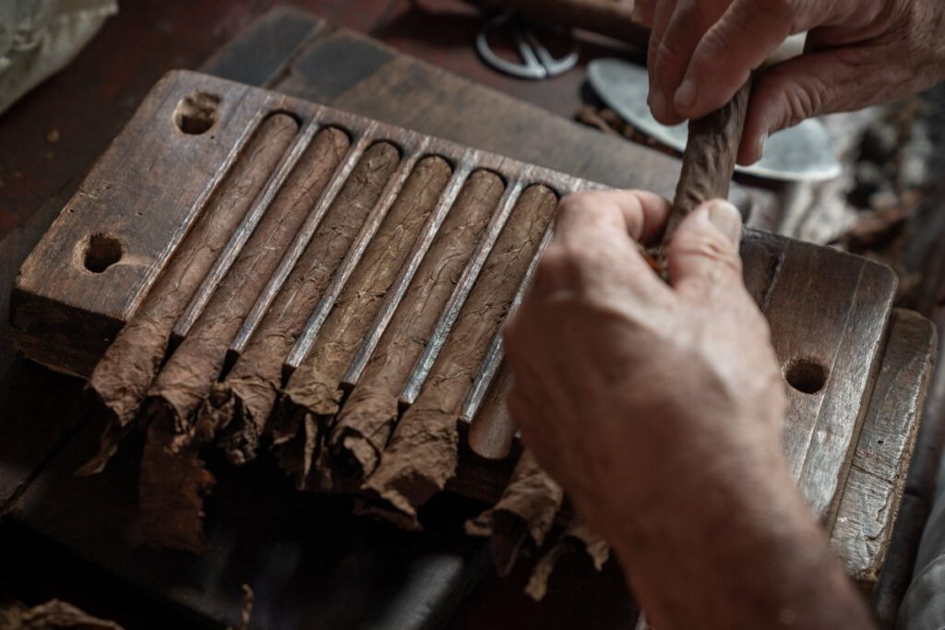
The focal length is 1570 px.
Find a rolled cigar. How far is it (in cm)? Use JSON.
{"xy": [181, 287], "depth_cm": 65.7}
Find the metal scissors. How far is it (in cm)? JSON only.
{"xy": [525, 50], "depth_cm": 90.7}
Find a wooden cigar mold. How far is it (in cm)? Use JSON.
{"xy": [394, 303], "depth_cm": 66.0}
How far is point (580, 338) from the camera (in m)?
0.568
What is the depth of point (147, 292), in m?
0.656
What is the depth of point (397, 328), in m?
0.651
